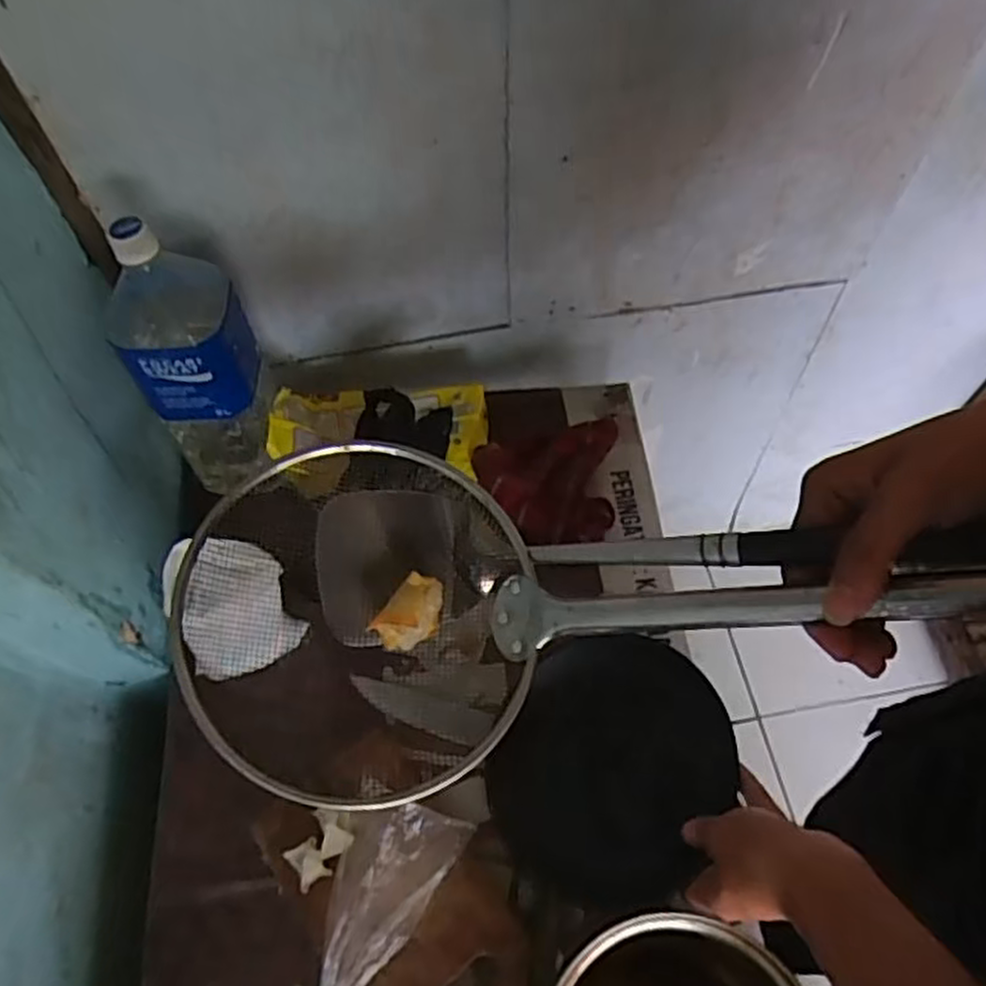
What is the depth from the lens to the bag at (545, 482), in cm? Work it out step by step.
Edges: (473, 454), (608, 453)
Physical size parallel to the image plane ≈ 13.7 cm
Size in the image = √((608 - 473)² + (454 - 453)²) = 135 px
Focal length ≈ 750 px
Distance from the camera = focal length × physical size / size in the image = 750 × 13.7 / 135 = 76.1 cm
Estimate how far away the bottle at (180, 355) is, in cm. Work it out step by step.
Edges: (117, 218), (260, 470)
Physical size parallel to the image plane ≈ 26.1 cm
Size in the image = √((260 - 117)² + (470 - 218)²) = 290 px
Distance from the camera = focal length × physical size / size in the image = 750 × 26.1 / 290 = 67.5 cm
